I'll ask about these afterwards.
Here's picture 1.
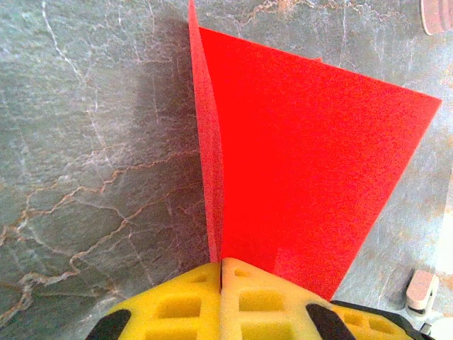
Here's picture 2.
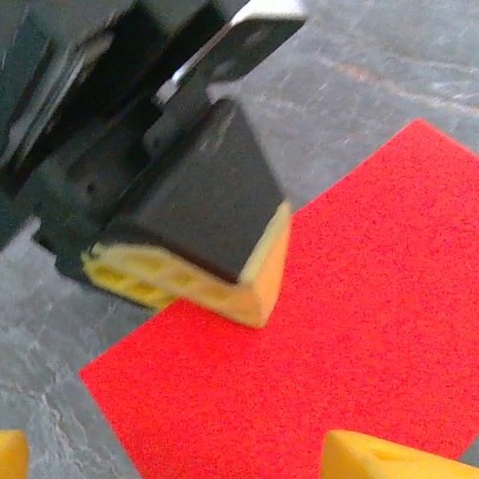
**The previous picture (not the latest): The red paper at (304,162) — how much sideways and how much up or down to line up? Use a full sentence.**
The alignment correction needed for the red paper at (304,162) in the gripper's own frame is 0.038 metres to the right and 0.016 metres up.

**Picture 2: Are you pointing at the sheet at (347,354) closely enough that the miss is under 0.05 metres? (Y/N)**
N.

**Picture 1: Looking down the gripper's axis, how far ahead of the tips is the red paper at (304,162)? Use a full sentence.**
The remaining forward travel before the fingers are even with the red paper at (304,162) is 0.056 metres.

